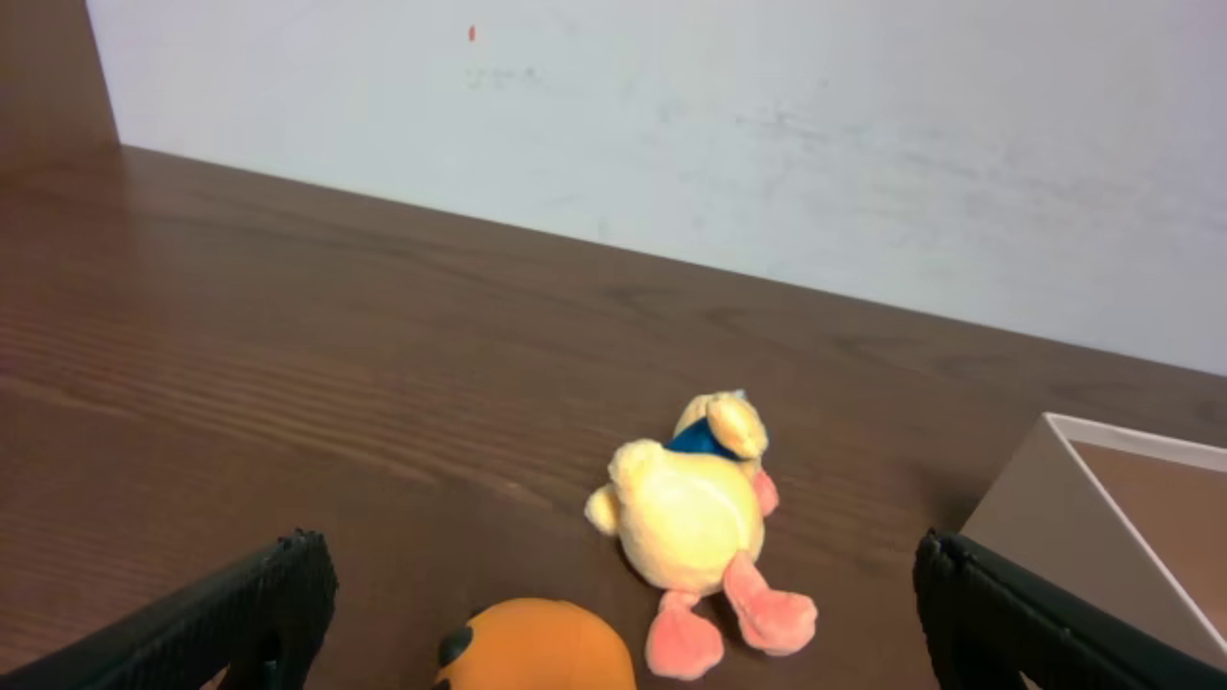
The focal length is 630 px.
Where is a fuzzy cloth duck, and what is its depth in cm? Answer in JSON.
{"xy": [687, 499], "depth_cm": 26.1}
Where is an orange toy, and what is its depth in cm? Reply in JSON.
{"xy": [533, 644], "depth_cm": 19.2}
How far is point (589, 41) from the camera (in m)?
0.514
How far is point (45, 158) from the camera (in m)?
0.544
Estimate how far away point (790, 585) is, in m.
0.308
